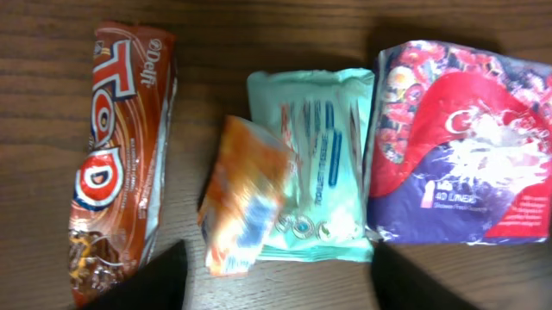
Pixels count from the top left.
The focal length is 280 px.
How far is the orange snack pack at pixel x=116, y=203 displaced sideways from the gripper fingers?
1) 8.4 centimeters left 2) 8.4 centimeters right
1)
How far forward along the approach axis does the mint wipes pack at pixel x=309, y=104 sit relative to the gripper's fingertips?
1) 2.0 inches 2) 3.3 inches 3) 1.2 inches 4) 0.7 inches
2)
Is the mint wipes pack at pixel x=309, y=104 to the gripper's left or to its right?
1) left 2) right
2)
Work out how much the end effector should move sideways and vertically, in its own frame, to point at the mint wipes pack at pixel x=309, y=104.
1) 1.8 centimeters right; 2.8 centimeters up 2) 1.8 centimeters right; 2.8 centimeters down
1)
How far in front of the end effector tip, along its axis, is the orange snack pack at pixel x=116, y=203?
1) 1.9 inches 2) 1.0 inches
1)
